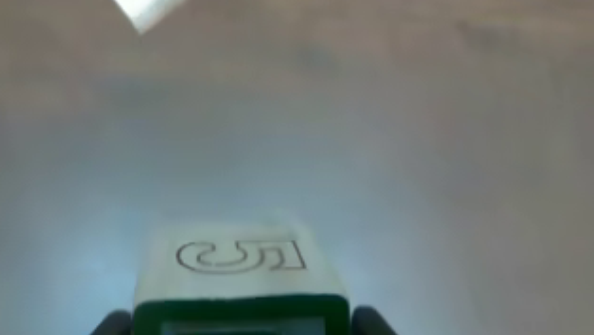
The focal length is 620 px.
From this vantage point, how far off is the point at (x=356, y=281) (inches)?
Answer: Somewhere near 12.2 in.
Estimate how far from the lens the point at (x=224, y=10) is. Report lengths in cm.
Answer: Roughly 27.1 cm.
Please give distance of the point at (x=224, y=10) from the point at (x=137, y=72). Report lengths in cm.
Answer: Estimated: 4.8 cm.
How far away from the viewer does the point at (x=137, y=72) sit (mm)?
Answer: Close to 269 mm.
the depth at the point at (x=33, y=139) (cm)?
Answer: The depth is 26.5 cm.
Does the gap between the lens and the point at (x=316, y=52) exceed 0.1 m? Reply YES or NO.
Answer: YES
